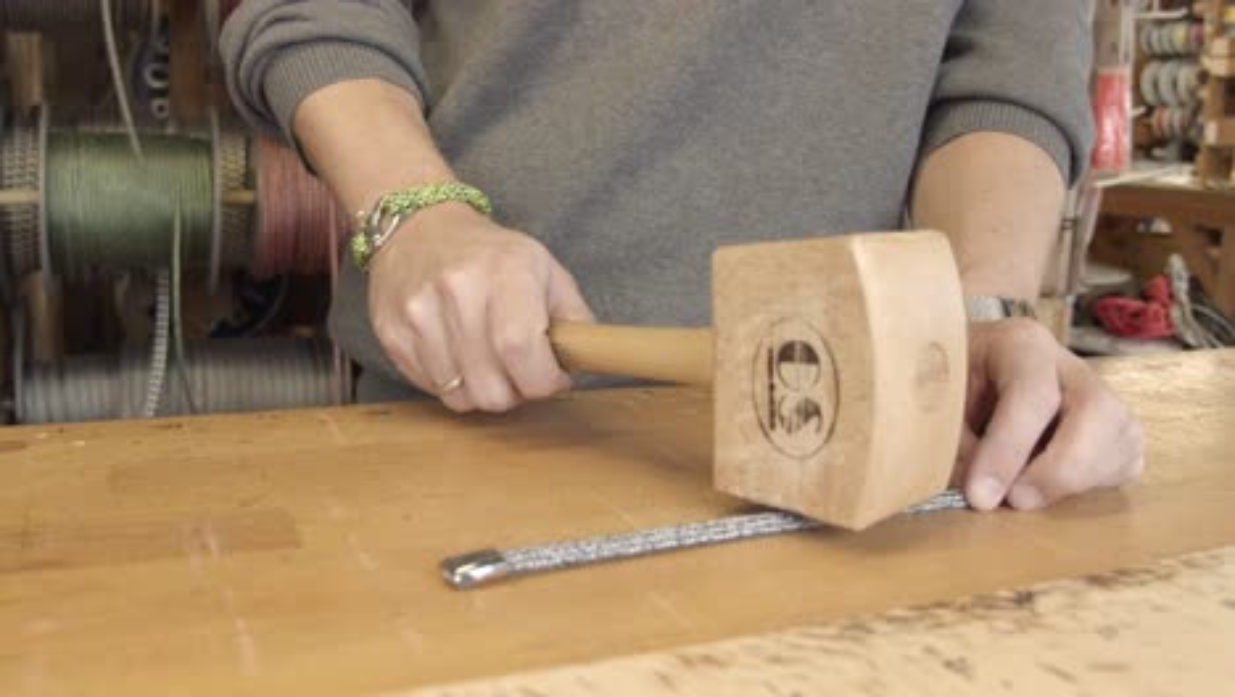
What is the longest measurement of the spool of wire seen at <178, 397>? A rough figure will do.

262mm

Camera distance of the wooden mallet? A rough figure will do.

774mm

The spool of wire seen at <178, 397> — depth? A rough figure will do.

1582mm

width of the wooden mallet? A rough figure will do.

111mm

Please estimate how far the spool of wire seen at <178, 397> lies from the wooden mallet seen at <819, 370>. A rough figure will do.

921mm

